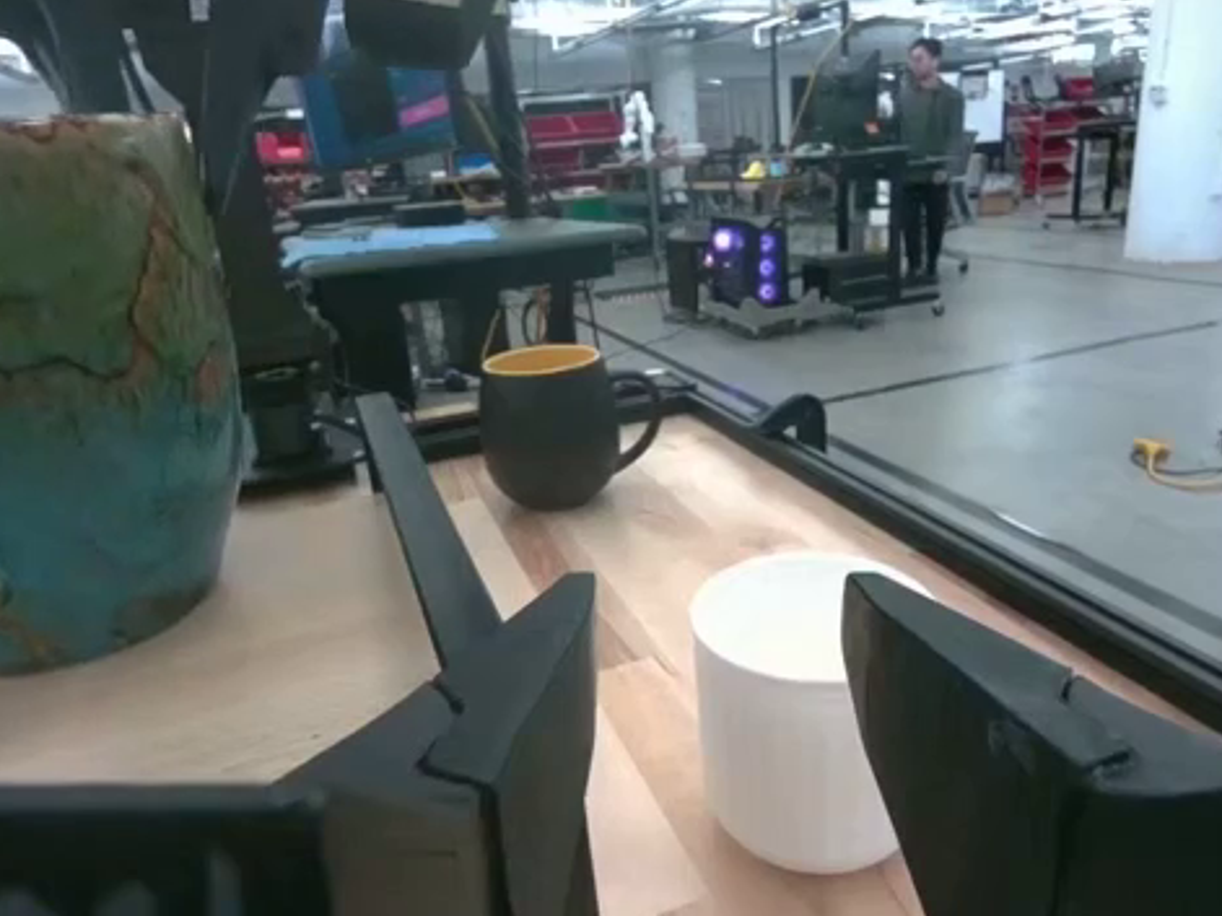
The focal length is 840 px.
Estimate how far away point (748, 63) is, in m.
5.284
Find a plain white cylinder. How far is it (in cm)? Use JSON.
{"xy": [805, 707], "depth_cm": 27.4}
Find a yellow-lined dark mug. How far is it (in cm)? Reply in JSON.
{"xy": [553, 419], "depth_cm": 59.4}
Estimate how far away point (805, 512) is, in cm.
60.1
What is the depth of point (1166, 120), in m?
4.898
